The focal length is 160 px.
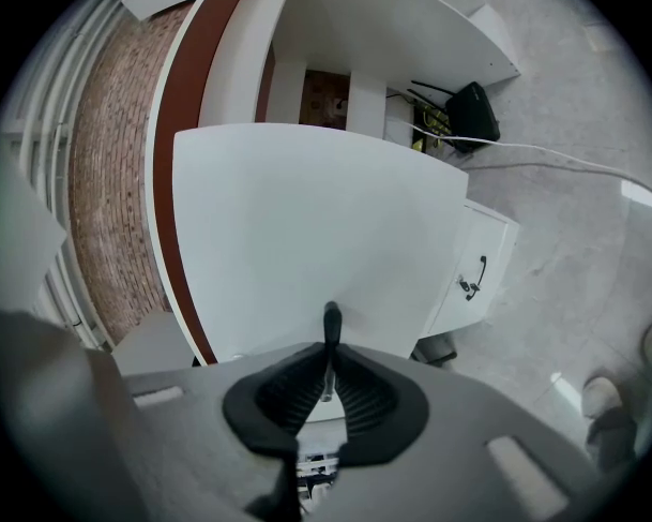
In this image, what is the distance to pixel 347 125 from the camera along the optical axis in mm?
511

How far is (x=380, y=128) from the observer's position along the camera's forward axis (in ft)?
1.703

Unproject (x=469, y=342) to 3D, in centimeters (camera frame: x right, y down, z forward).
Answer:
(50.8, 28.9, 42.3)

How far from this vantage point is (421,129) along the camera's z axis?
1.434 feet

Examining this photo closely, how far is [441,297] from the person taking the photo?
1.001ft

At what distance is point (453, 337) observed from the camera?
19.50 inches

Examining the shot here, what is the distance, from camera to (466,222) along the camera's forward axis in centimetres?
24.8

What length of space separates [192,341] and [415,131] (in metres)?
1.040

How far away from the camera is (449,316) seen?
1.100 ft

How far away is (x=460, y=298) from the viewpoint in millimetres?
320

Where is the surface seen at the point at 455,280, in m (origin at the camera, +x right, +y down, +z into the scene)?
(0.280, 0.041, 0.294)

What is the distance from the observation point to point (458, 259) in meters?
0.277

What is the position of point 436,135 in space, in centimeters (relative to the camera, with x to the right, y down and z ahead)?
(36.9, -42.9, 40.6)
